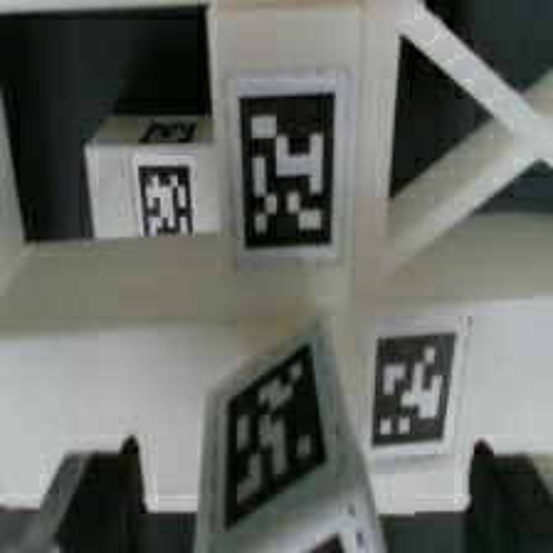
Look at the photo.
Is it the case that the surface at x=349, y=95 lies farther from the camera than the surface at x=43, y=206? No.
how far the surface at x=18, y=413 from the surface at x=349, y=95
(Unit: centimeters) 9.1 centimeters.
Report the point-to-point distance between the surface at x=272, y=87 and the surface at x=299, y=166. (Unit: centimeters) 1.1 centimeters.
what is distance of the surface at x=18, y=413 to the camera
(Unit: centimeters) 9.8 centimeters.
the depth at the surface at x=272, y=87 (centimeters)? 8.1 centimeters.
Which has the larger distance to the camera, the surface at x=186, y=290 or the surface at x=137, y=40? The surface at x=137, y=40.
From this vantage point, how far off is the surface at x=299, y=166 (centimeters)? 8.6 centimeters.
